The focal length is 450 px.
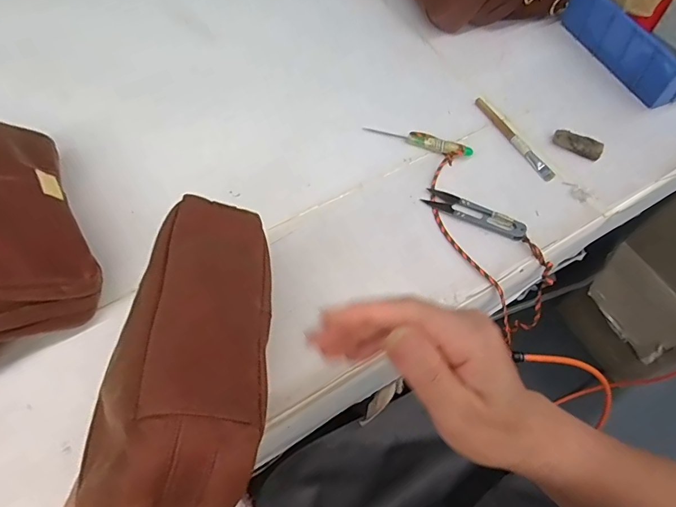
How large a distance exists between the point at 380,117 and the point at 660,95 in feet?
1.076

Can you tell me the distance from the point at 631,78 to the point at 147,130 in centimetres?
54.8

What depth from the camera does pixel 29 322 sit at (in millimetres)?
346

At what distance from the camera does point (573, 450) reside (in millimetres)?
236

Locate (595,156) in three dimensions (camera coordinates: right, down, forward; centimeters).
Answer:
(27.4, -10.4, 44.3)

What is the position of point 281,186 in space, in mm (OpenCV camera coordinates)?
(-53, -65, 451)

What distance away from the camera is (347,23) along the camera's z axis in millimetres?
593

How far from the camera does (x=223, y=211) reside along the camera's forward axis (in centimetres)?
30.2

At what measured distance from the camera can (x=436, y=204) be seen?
1.415 ft

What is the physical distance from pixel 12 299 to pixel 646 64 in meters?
0.628

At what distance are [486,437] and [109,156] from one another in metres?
0.429

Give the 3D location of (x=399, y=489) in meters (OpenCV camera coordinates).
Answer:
(0.062, 0.233, 0.436)

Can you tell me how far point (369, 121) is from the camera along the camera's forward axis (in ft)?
1.642

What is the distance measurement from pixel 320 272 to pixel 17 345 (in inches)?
9.41

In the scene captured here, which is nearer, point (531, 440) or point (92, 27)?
point (531, 440)

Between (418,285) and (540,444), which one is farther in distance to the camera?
(418,285)

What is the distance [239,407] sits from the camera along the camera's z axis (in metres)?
0.207

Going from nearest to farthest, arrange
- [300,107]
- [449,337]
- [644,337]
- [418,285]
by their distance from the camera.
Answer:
[449,337] < [418,285] < [300,107] < [644,337]

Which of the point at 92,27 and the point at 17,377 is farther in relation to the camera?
the point at 92,27

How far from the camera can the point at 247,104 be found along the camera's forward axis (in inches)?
20.08

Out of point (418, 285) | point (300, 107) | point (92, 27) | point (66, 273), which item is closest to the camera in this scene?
point (66, 273)

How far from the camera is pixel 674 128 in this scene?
1.698 ft

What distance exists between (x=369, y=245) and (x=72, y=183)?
0.283 metres
